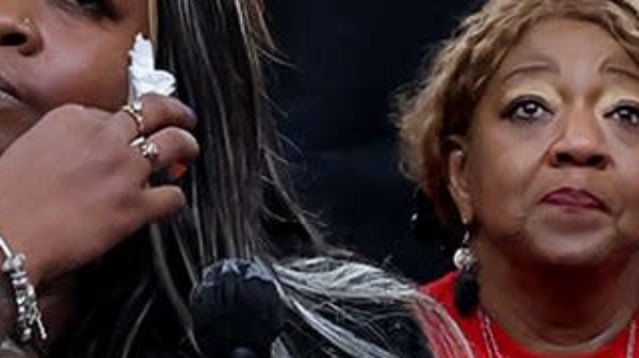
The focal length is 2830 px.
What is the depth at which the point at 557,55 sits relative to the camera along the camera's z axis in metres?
3.11

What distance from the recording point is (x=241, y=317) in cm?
177

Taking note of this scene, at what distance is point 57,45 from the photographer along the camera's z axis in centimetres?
198

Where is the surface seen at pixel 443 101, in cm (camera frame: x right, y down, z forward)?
(13, -8, 308)

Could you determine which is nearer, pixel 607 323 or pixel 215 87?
pixel 215 87

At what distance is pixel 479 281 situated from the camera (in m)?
3.17

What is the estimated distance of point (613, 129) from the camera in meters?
3.10

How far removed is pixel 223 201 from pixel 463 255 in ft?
3.48

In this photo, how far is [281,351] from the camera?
2.03 meters

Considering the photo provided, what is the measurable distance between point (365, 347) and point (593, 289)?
3.53 feet

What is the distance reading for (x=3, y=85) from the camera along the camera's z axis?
6.45 feet

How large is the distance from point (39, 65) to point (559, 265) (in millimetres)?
1210

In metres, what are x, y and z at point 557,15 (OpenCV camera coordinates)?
(0.26, -0.18, 3.08)

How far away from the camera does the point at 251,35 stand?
6.88 ft

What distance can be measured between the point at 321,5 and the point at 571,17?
41 cm

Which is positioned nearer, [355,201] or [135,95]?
[135,95]

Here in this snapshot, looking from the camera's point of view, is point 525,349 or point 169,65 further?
point 525,349

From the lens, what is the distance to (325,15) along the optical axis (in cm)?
279

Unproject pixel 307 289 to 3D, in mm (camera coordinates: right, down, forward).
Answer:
(-9, 82, 2115)

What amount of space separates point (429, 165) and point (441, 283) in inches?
5.8

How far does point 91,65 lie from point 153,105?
0.21 ft
